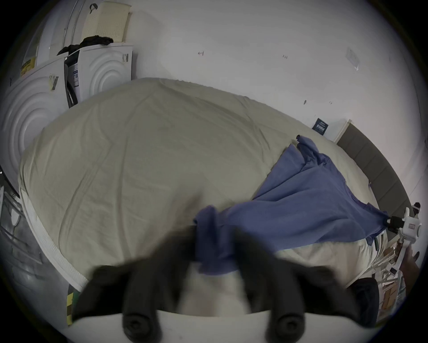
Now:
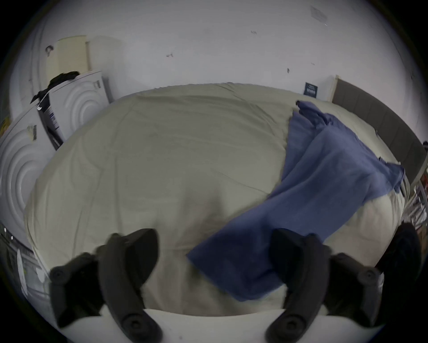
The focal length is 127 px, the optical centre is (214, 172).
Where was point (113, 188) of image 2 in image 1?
[119, 163]
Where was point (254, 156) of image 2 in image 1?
[239, 174]
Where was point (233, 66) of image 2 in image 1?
[255, 83]
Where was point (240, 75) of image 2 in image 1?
[259, 93]
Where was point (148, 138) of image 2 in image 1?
[159, 131]
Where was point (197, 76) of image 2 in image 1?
[220, 81]
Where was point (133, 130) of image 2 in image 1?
[147, 117]
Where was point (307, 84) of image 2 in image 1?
[319, 119]
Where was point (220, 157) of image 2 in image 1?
[211, 166]
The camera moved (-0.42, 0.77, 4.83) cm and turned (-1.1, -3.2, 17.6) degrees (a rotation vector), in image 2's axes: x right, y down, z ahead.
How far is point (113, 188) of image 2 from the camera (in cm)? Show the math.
In image 1: (119, 163)
Lens distortion: too large to triangulate
Estimated depth ≈ 16.0 cm
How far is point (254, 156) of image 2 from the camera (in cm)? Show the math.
In image 1: (239, 174)
Lens distortion: small
Corrected for the turn = (239, 174) rotated by (1.1, 3.2, -17.6) degrees = (245, 163)
Parallax in x = 245 − 254 = -9 px, too small to triangulate
Estimated depth ≈ 20.1 cm
